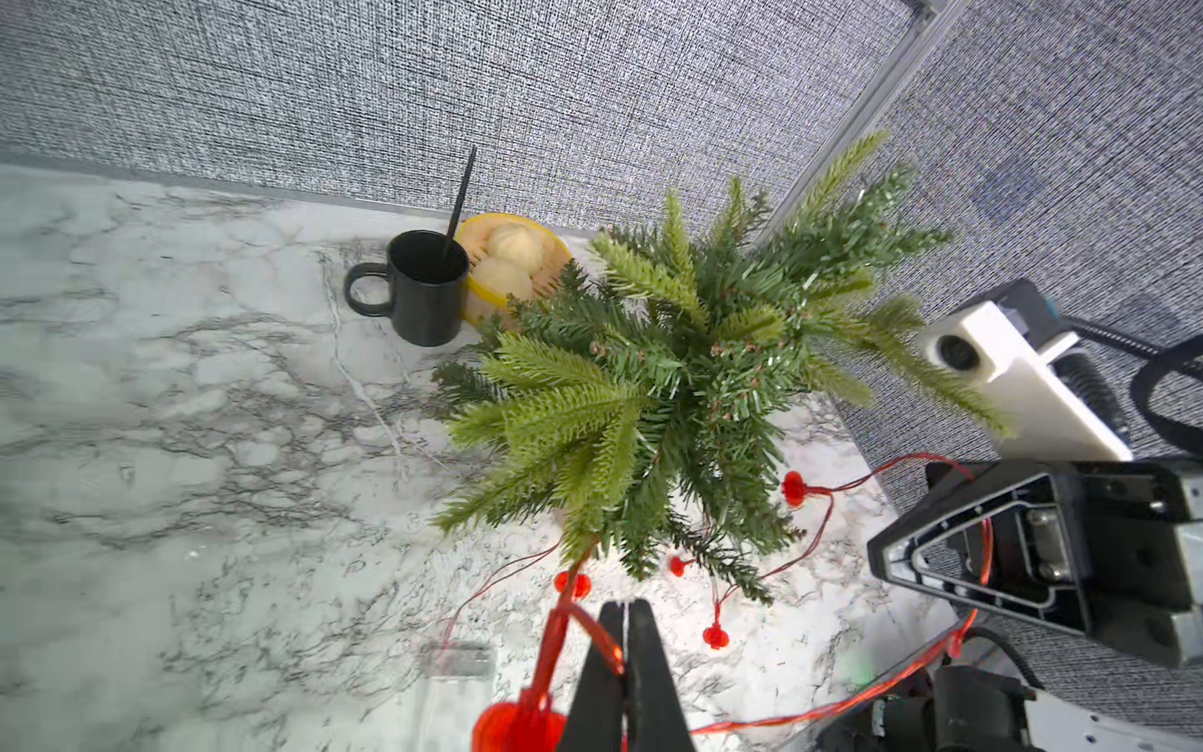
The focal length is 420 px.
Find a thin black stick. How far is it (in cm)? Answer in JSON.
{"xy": [457, 210], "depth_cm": 45.5}
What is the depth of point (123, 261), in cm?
40.8
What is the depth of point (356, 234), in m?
0.540
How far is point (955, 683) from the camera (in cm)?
38.7
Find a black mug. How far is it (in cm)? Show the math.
Location: (420, 264)
Edges: (391, 322), (441, 233)
Apparent size = sqrt((441 - 391)**2 + (322 - 233)**2) = 102 px
True size ~ 10.7 cm
Distance from the camera = focal length * true size / apparent size = 420 * 10.7 / 102 = 44.1 cm
